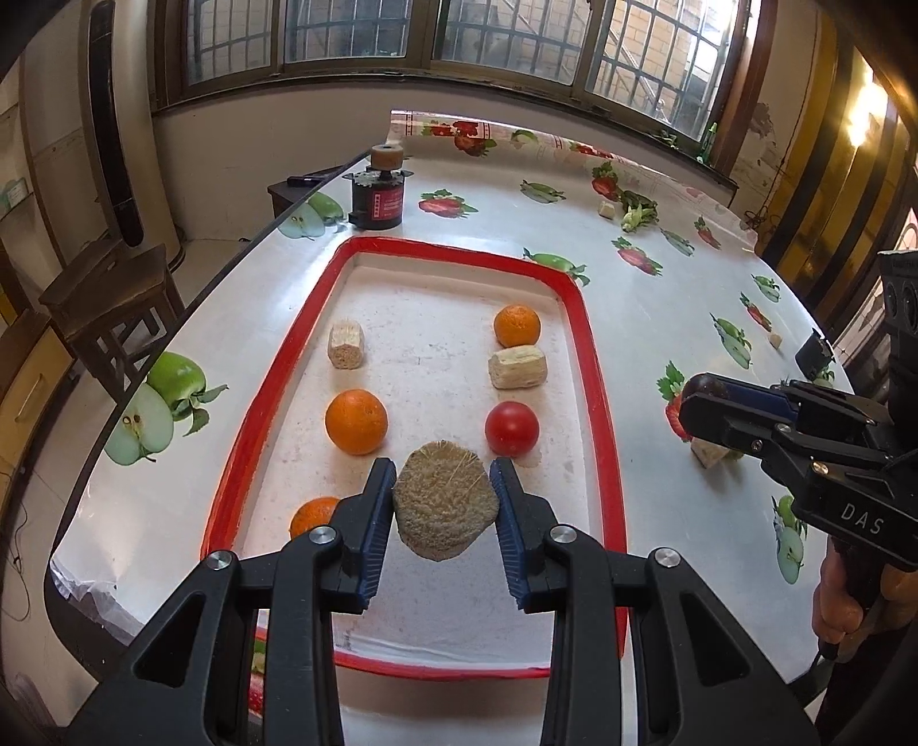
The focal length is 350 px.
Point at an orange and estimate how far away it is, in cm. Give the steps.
Location: (355, 415)
Opposite edges: (329, 404), (383, 439)
Apparent size = sqrt((383 - 329)^2 + (439 - 404)^2) = 64 px
True size: about 3.5 cm
Depth = focal length * true size / apparent size = 350 * 3.5 / 64 = 19.1 cm
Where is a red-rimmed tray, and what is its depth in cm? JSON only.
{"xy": [387, 257], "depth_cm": 30.5}
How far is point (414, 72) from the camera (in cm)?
98.2
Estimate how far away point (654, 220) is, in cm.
53.8
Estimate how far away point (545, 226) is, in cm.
41.8
